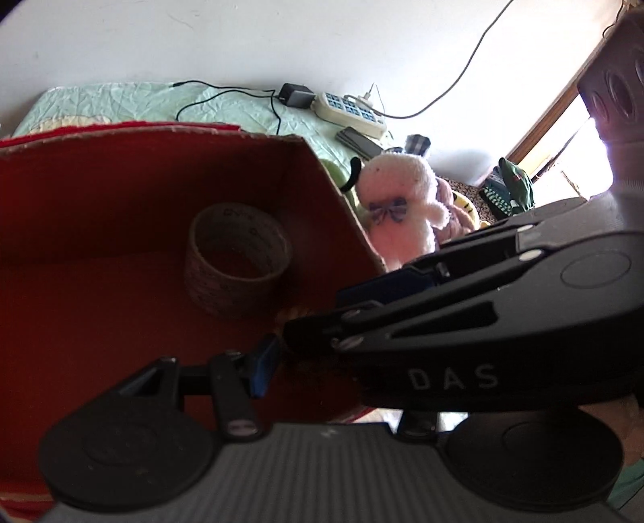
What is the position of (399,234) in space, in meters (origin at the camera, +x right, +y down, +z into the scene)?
(0.060, -0.030, 0.265)

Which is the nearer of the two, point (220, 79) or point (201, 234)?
point (201, 234)

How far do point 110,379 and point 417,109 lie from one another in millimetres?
898

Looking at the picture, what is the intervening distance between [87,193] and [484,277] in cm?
22.6

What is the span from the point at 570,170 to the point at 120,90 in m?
2.064

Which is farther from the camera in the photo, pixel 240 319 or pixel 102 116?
pixel 102 116

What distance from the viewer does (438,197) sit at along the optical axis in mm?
336

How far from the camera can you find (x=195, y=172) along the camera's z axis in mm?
189

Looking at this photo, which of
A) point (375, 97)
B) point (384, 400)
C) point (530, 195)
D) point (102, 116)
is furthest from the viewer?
point (530, 195)

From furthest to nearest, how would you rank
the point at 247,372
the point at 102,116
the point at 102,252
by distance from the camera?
the point at 102,116 → the point at 102,252 → the point at 247,372

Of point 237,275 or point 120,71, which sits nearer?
point 237,275

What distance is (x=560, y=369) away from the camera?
0.038m

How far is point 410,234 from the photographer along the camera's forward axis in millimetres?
259

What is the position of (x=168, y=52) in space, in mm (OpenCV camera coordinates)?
(-292, -381, 369)

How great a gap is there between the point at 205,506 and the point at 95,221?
219mm

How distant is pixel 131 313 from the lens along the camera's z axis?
196 mm

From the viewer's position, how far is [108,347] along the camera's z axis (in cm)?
17.1

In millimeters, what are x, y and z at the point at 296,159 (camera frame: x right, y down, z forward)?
(-28, -83, 219)

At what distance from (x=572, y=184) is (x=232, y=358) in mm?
2055

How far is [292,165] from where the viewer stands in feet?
0.735

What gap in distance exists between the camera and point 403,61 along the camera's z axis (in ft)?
1.965

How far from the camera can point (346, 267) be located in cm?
18.8

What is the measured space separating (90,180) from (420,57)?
761 millimetres
